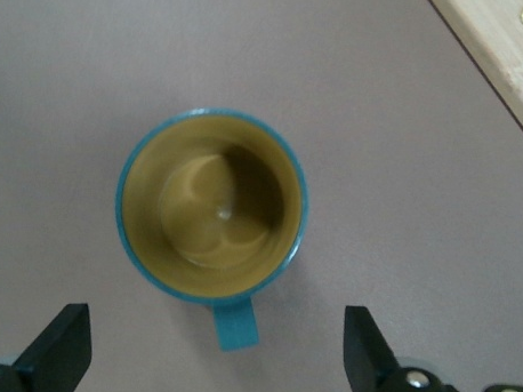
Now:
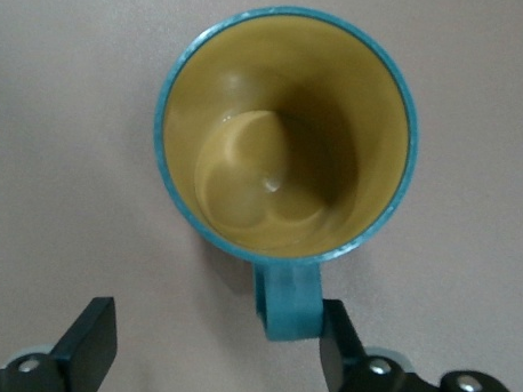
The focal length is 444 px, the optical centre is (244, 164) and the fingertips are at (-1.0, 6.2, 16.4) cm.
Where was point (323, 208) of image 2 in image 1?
[267, 230]
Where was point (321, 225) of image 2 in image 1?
[265, 245]
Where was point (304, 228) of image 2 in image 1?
[252, 248]
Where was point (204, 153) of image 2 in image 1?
[166, 192]
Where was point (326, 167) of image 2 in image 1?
[266, 197]
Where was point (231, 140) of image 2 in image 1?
[189, 179]
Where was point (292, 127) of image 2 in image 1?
[238, 165]
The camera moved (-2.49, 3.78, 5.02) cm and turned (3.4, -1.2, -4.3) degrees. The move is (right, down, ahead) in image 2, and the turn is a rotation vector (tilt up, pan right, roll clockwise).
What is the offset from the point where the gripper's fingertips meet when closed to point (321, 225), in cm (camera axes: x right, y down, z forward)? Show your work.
Same point in image 1: (265, 245)
Lens distortion: small
Without the rotation = (265, 245) rotated by (-3.4, 1.2, 4.3) degrees = (267, 274)
Parallax in x = 267 - 321 = -54 px
Pixels from centre = 267 - 244 = 23 px
Depth = (focal length × move right - pixels from centre × move ahead) / parallax = (444 × (-2.49) - 23 × 5.02) / (-54) = (-1105.56 - 115.46) / (-54) = -1221.02 / (-54) = 22.6 cm
Right of the camera = (x - centre x) × depth / focal length = (321 - 244) × 22.6 / 444 = 3.9 cm
Down from the camera = (y - centre y) × depth / focal length = (225 - 164) × 22.6 / 444 = 3.1 cm
Offset = (right, down, depth) - fingertips = (3.9, 3.1, 22.6) - (-1.0, 6.2, 16.4) = (4.9, -3.1, 6.2) cm
If I closed now, would that point be between the fingertips? no
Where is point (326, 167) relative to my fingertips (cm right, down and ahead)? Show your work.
Same point in image 1: (266, 197)
Lens distortion: small
Without the rotation = (266, 197) rotated by (-3.4, 1.2, 4.3) degrees = (272, 226)
Parallax in y = 226 - 167 = 59 px
Pixels from centre = 226 - 164 = 62 px
Depth = (focal length × move down - pixels from centre × move ahead) / parallax = (444 × 3.78 - 62 × 5.02) / 59 = (1678.32 - 311.24) / 59 = 1367.08 / 59 = 23.2 cm
Right of the camera = (x - centre x) × depth / focal length = (326 - 244) × 23.2 / 444 = 4.3 cm
Down from the camera = (y - centre y) × depth / focal length = (167 - 164) × 23.2 / 444 = 0.2 cm
Offset = (right, down, depth) - fingertips = (4.3, 0.2, 23.2) - (-1.0, 6.2, 16.4) = (5.3, -6.0, 6.8) cm
If I closed now, would that point be between the fingertips? no
